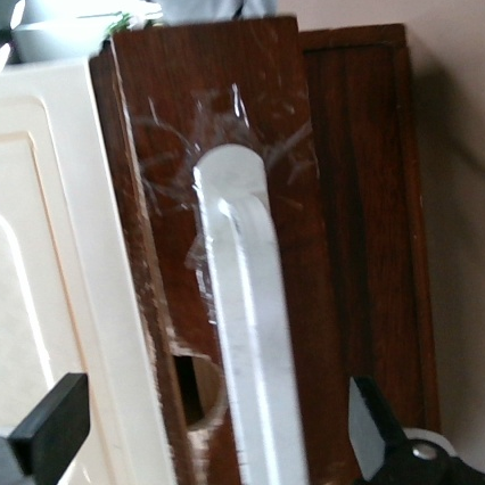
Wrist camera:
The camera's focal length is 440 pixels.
Input: My fingers vs the long white bar handle @ (240, 240): how far apart, left to right?
Output: 0.9 cm right.
Input: How far does the TCP still need to travel forward to reach the level of the long white bar handle @ (240, 240)?
Output: 1.5 cm.
Input: In the wrist cam view, is the long white bar handle @ (240, 240) up or down from where the gripper points, and by how much?
A: 4.2 cm up
B: 4.2 cm down
Output: A
